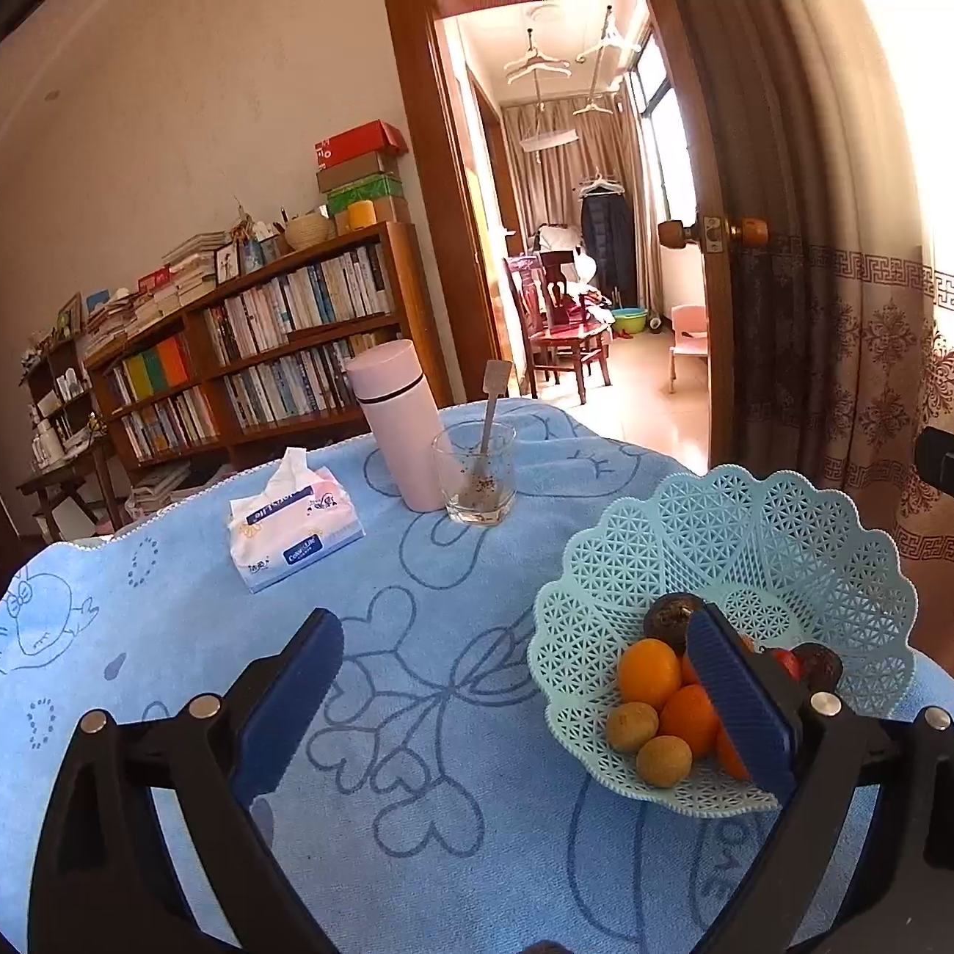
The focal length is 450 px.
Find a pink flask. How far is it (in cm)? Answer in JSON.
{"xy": [386, 379], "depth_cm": 36.0}
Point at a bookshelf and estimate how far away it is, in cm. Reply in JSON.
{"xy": [210, 392], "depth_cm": 136.5}
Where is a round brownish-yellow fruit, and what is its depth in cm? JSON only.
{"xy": [663, 759], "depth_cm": 16.5}
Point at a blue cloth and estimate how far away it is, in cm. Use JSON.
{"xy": [427, 816], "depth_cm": 19.0}
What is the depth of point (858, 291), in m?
0.56
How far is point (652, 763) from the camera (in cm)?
16.6
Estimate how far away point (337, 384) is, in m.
1.35
